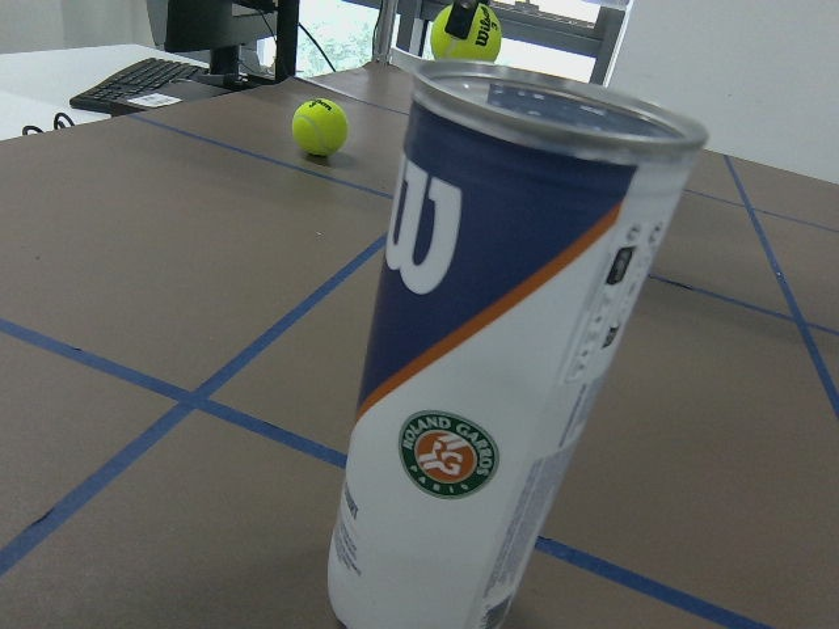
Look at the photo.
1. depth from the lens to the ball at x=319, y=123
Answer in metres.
0.718 metres, roughly.
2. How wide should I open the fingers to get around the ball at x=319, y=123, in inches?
2.6 inches wide.
